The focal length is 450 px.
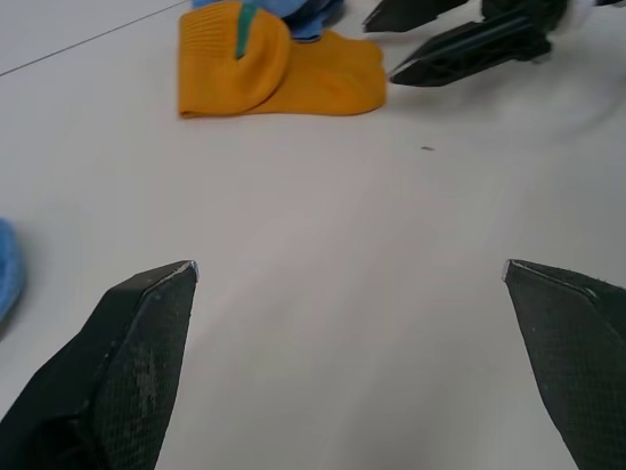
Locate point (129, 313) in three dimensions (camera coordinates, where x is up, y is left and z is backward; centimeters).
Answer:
(-1.2, 2.8, -6.9)

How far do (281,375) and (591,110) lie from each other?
0.27 meters

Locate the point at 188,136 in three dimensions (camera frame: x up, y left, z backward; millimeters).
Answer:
(55, 69, -251)

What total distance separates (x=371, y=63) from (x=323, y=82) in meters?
0.04

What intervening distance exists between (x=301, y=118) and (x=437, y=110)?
86 millimetres

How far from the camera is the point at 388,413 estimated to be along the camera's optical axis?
6.36 inches

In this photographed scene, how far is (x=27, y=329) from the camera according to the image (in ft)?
0.57

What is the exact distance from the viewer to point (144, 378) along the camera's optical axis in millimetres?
70

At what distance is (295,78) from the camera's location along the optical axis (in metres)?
0.28

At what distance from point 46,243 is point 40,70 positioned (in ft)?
0.48

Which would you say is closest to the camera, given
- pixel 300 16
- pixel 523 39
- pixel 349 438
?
pixel 349 438

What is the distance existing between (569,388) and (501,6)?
0.25 m

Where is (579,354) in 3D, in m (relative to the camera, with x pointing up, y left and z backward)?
(-0.020, -0.045, -0.075)

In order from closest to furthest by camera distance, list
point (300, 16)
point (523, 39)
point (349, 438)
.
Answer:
point (349, 438), point (523, 39), point (300, 16)

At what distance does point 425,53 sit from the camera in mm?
250

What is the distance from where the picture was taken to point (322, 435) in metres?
0.15

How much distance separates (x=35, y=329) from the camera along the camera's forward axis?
17.4cm

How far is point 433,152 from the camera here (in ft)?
0.84

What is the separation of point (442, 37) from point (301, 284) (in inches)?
6.36

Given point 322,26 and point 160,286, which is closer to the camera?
point 160,286

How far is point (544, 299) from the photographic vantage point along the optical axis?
87mm

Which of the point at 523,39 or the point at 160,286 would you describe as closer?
the point at 160,286

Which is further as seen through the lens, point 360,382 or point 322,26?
point 322,26
